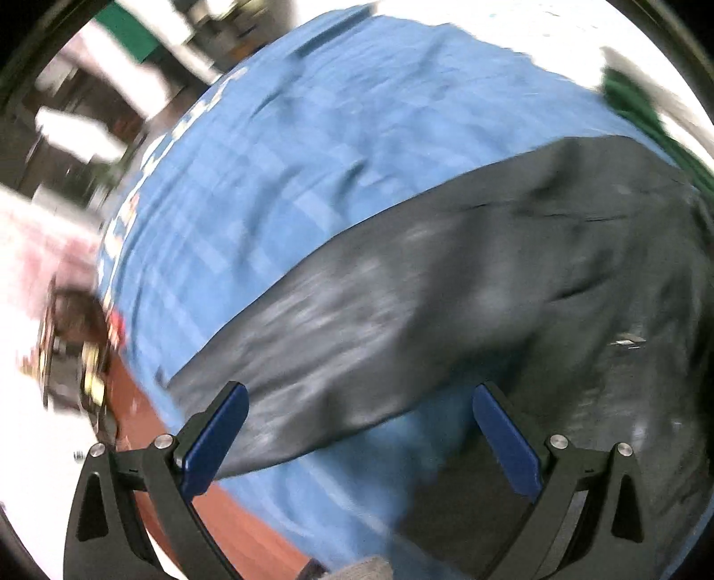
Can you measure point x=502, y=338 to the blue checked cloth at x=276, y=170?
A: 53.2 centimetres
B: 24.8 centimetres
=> B
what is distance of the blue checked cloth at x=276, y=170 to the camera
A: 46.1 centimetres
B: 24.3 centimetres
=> B
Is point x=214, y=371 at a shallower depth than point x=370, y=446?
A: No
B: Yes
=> A
